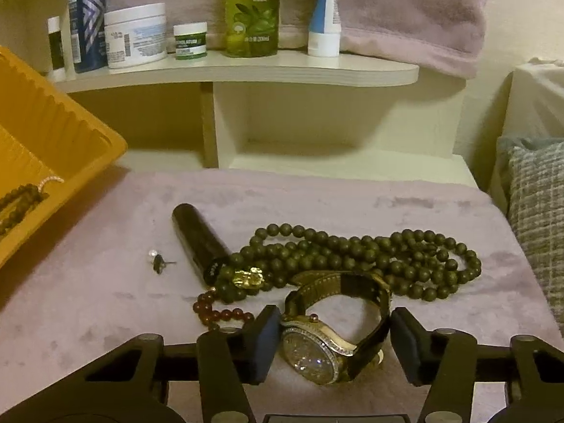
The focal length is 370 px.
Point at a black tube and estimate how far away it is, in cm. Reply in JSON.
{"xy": [198, 242], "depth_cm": 20.0}
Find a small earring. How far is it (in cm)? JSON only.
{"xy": [158, 261], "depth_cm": 20.2}
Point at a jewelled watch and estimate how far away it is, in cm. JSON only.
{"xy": [318, 349], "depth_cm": 12.5}
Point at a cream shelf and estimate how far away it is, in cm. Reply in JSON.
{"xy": [288, 71], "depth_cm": 25.5}
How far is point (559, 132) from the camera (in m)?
0.283
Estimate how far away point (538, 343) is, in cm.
7.9
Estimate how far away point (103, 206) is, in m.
0.251
